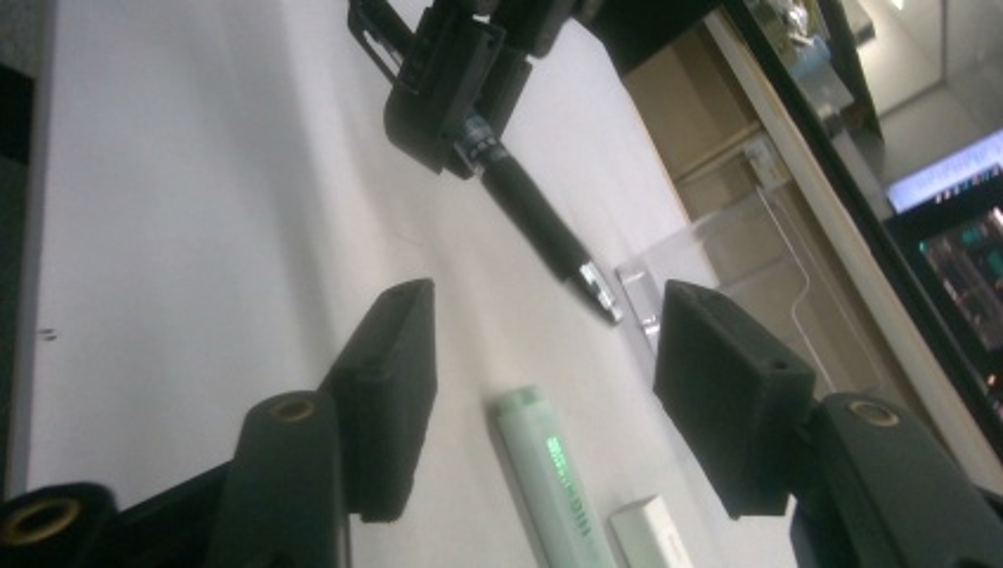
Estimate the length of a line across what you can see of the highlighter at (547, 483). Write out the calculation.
True size ~ 2.3 cm
Opposite edges: (520, 495), (575, 473)
Size in the image = sqrt((575 - 520)**2 + (495 - 473)**2) = 59 px
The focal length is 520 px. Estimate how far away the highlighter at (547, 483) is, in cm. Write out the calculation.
Distance = focal length * true size / size in the image = 520 * 2.3 / 59 = 20.3 cm
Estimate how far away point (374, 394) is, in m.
0.067
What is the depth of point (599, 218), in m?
0.371
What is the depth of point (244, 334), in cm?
14.6
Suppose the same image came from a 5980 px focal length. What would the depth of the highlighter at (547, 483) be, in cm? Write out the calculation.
Distance = focal length * true size / size in the image = 5980 * 2.3 / 59 = 233.1 cm
